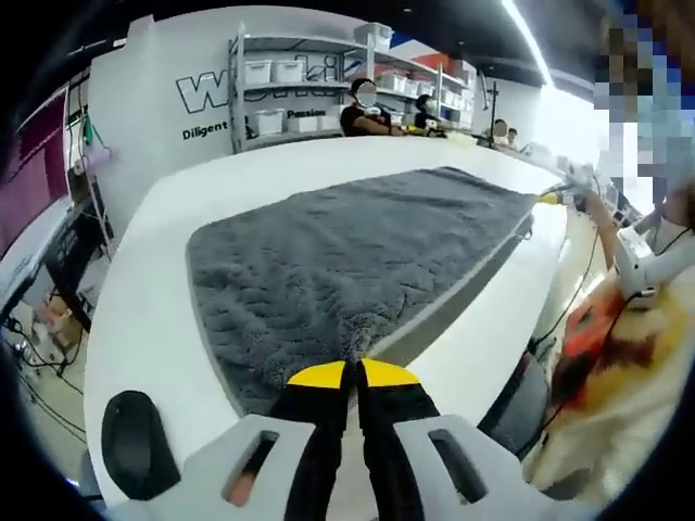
which one closer to camera, pixel (406, 150) or pixel (288, 359)?
=> pixel (288, 359)
Give the depth of pixel (335, 130) relative to the camera. A rough figure will do.
=> 228 cm
Checking: how far is pixel (489, 403) from pixel (406, 150)? A rough figure will do.
=> 96 cm
